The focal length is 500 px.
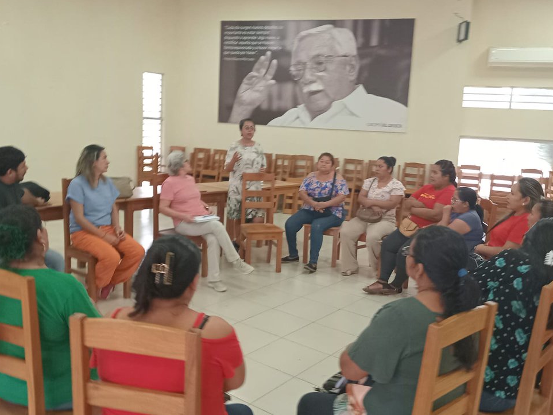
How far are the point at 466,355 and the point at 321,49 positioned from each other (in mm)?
7455

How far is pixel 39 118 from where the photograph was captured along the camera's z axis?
24.1 ft

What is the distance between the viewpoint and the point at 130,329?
48.7 inches

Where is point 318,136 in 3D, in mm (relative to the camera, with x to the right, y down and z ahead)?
(728, -1209, 8477)

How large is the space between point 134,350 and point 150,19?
8571mm

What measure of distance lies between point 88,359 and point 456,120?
288 inches

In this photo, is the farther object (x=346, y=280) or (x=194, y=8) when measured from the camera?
(x=194, y=8)

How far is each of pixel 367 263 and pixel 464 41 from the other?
418 centimetres

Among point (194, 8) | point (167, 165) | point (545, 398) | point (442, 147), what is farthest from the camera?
point (194, 8)

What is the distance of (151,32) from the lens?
29.0ft

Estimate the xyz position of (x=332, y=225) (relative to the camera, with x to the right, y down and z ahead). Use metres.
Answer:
(0.56, 0.18, 4.98)

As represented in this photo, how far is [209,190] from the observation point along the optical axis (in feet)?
16.8

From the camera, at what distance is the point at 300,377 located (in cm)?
281

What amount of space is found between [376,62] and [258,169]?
3701 millimetres

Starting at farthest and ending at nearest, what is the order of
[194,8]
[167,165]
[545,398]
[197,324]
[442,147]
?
[194,8]
[442,147]
[167,165]
[545,398]
[197,324]

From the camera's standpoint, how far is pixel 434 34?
7.57 m

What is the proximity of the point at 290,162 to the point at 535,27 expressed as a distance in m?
4.34

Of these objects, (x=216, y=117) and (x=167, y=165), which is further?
(x=216, y=117)

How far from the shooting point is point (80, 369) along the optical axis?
1322 millimetres

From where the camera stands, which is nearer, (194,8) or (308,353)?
(308,353)

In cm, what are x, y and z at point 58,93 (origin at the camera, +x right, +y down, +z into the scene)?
(-328, -172, 754)

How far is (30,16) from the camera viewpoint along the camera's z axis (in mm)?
7014

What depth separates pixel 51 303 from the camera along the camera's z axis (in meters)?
1.63
